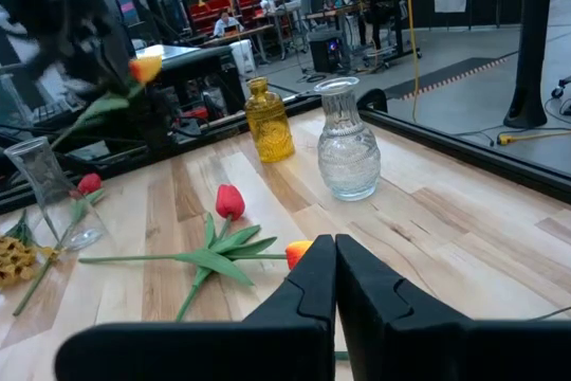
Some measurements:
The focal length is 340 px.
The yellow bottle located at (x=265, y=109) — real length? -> roughly 130mm
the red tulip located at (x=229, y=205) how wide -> roughly 32mm
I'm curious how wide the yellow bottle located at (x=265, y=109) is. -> roughly 61mm
